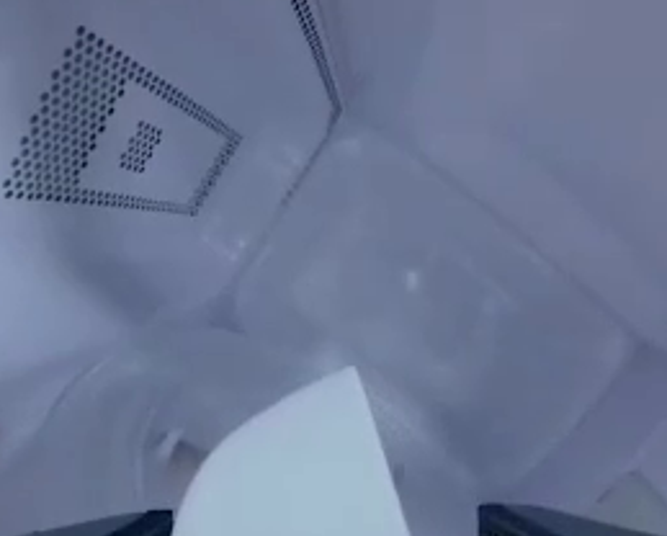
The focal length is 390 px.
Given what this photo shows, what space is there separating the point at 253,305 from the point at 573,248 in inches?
8.61

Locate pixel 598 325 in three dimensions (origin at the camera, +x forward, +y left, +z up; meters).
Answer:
(0.251, -0.194, -0.038)

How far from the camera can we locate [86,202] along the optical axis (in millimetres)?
128

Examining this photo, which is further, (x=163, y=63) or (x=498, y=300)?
(x=498, y=300)

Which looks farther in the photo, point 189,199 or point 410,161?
point 410,161

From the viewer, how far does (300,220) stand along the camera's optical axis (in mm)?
274

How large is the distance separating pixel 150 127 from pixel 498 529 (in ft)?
0.537

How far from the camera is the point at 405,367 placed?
0.922 feet

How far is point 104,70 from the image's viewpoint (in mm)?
101

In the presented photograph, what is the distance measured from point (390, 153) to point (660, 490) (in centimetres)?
26.2

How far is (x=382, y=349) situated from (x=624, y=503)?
0.622 feet

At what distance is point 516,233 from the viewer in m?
0.249

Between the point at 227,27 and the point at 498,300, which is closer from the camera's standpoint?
the point at 227,27

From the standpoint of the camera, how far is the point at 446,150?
223 mm

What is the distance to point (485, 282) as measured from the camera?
263 millimetres

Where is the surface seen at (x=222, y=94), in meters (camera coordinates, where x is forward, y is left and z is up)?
(0.153, 0.045, 0.072)

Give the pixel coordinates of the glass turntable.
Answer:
(400,282)

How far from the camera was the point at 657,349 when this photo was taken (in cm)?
21.8
